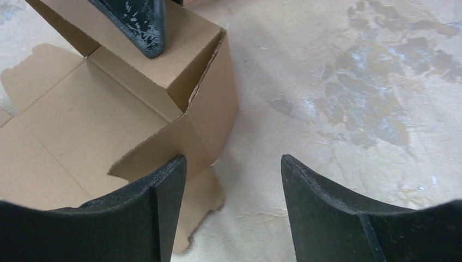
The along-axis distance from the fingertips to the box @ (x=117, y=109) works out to 3.2 in.
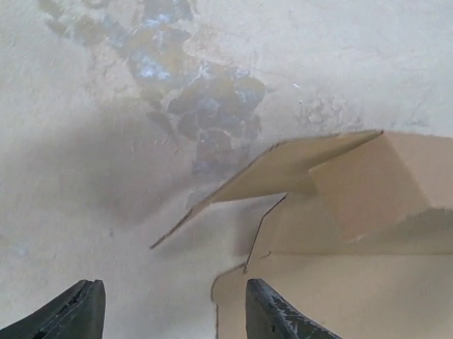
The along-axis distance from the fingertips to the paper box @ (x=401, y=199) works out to 1.9 in.
